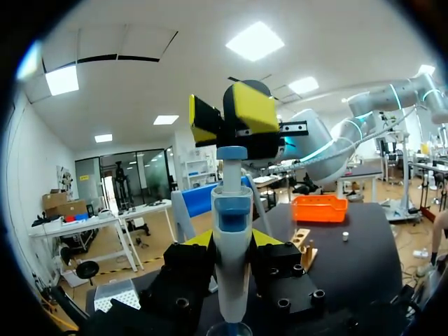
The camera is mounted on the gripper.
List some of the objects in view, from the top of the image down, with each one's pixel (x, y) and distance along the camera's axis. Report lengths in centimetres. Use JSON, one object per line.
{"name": "blue chair", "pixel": [186, 204], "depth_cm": 35.1}
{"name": "orange plastic bin", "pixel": [326, 208], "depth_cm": 54.4}
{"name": "white table", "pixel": [138, 211], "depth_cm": 145.6}

